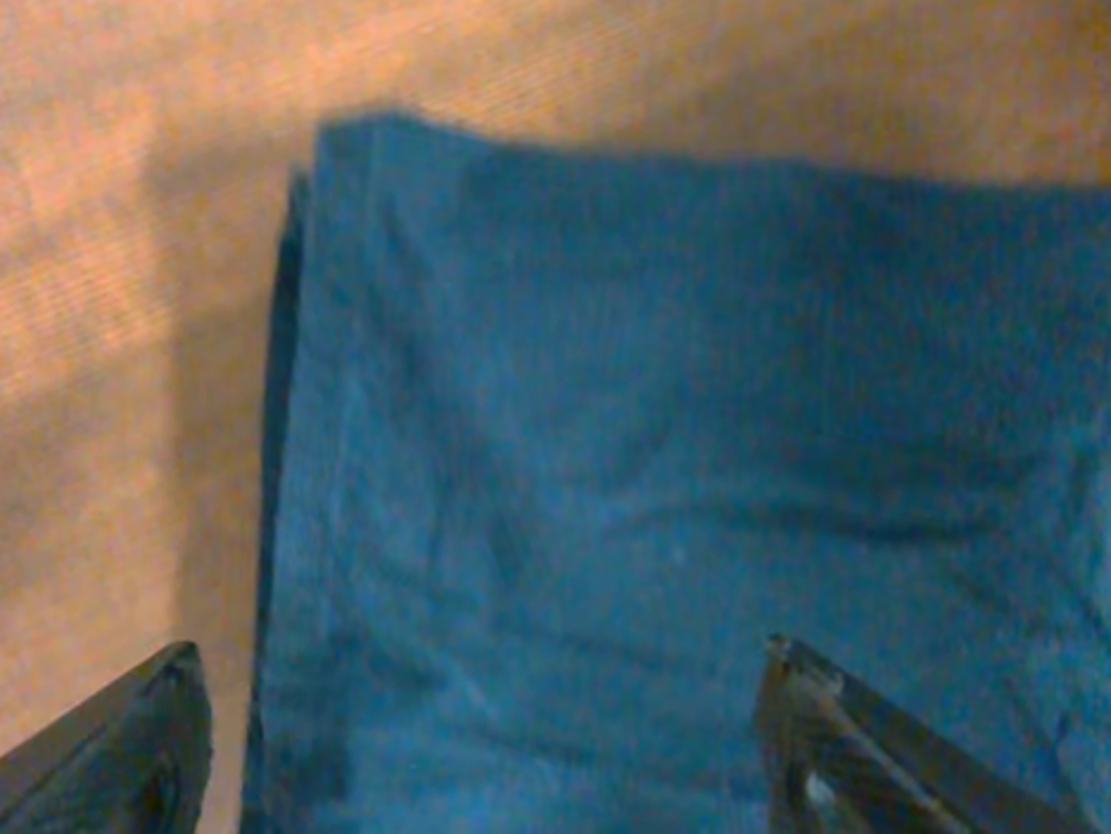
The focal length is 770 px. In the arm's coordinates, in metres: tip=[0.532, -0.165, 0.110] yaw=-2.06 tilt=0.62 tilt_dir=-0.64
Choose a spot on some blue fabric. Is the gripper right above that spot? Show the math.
Blue fabric: pixel (706, 407)
Where the gripper would land: (439, 598)
Error right in the picture ≈ 0.077 m
Error up in the picture ≈ 0.053 m
Picture right, in the arm's axes = (cos(yaw), sin(yaw)) = (cos(-2.06), sin(-2.06)) = (-0.470, -0.883)
Picture up, in the arm's axes = (-sin(yaw), cos(yaw)) = (0.883, -0.470)
Move = error right * picture right + error up * picture up = 0.077 * (-0.470, -0.883) + 0.053 * (0.883, -0.470) = (0.011, -0.093) m
Target = tip + move = (0.532, -0.165) + (0.011, -0.093) = (0.543, -0.258) m
Distance to move = sqrt(0.011^2 + (-0.093)^2) = 0.094 m
Lined up (within 0.02 m)? 0.094 >= 0.02, so no
